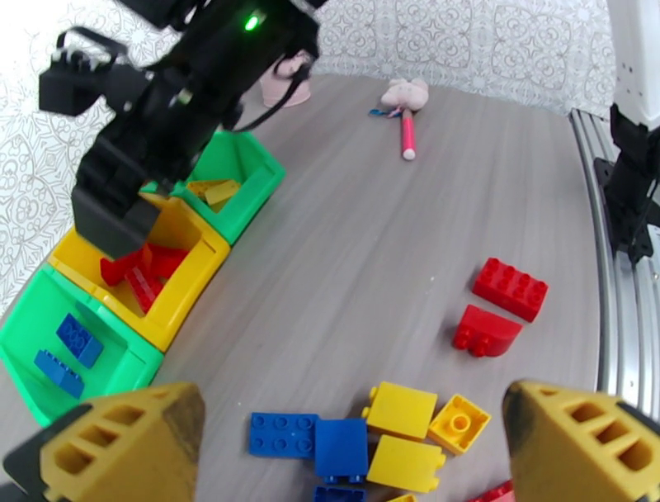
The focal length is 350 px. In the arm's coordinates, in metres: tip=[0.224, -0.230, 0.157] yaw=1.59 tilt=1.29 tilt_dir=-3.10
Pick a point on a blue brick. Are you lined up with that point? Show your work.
Blue brick: at (285, 436)
Going straight down, the gripper lands at: (366, 465)
Gap right in the image ≈ -0.054 m
Gap up in the image ≈ 0.023 m
Image right, in the arm's axes = (cos(yaw), sin(yaw)) = (cos(1.59), sin(1.59)) = (-0.019, 1.000)
Image up, in the arm's axes = (-sin(yaw), cos(yaw)) = (-1.000, -0.019)
Move = gap right × image right + gap up × image up = -0.054 × (-0.019, 1.000) + 0.023 × (-1.000, -0.019) = (-0.022, -0.054) m
Goal = tip + move = (0.224, -0.230) + (-0.022, -0.054) = (0.202, -0.284) m
Distance to move = √((-0.022)² + (-0.054)²) = 0.058 m
Lined up (within 0.02 m)? 0.058 ≥ 0.02, so no
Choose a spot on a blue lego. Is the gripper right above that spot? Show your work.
Blue lego: at (340, 440)
Going straight down, the gripper lands at: (366, 465)
Gap right in the image ≈ -0.015 m
Gap up in the image ≈ 0.018 m
Image right, in the arm's axes = (cos(yaw), sin(yaw)) = (cos(1.59), sin(1.59)) = (-0.019, 1.000)
Image up, in the arm's axes = (-sin(yaw), cos(yaw)) = (-1.000, -0.019)
Move = gap right × image right + gap up × image up = -0.015 × (-0.019, 1.000) + 0.018 × (-1.000, -0.019) = (-0.018, -0.015) m
Goal = tip + move = (0.224, -0.230) + (-0.018, -0.015) = (0.206, -0.245) m
Distance to move = √((-0.018)² + (-0.015)²) = 0.023 m
Lined up (within 0.02 m)? 0.023 ≥ 0.02, so no
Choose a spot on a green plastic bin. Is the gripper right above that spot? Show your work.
Green plastic bin: at (232, 155)
Going straight down, the gripper lands at: (366, 465)
Gap right in the image ≈ -0.142 m
Gap up in the image ≈ 0.321 m
Image right, in the arm's axes = (cos(yaw), sin(yaw)) = (cos(1.59), sin(1.59)) = (-0.019, 1.000)
Image up, in the arm's axes = (-sin(yaw), cos(yaw)) = (-1.000, -0.019)
Move = gap right × image right + gap up × image up = -0.142 × (-0.019, 1.000) + 0.321 × (-1.000, -0.019) = (-0.318, -0.148) m
Goal = tip + move = (0.224, -0.230) + (-0.318, -0.148) = (-0.094, -0.378) m
Distance to move = √((-0.318)² + (-0.148)²) = 0.351 m
Lined up (within 0.02 m)? 0.351 ≥ 0.02, so no
